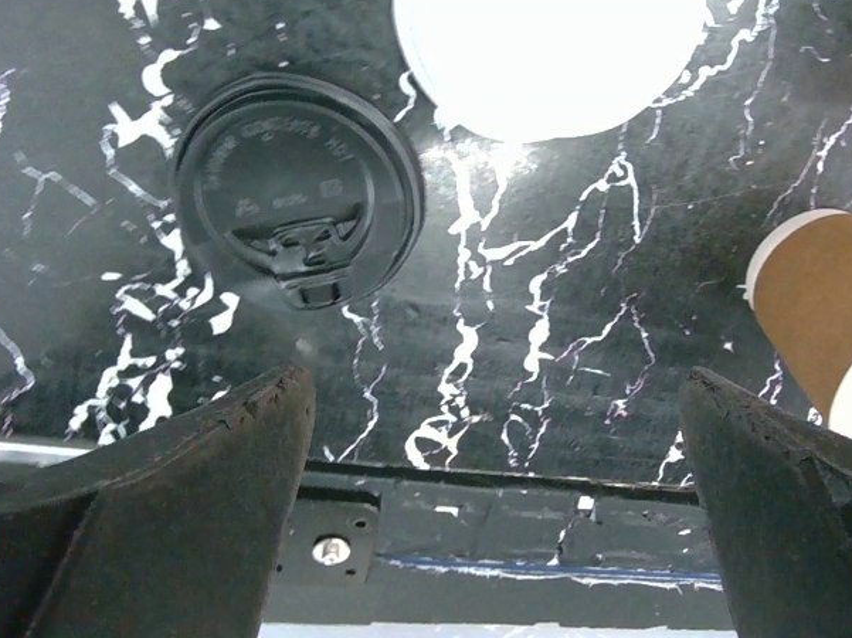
* **the flat black plastic lid seen at (298, 192) left/right of gripper:** left
* **gripper lateral delta to the round white plastic lid seen at (549, 29) (metres; positive means right):** 0.017
* **depth at the flat black plastic lid seen at (298, 192) (metres):** 0.216
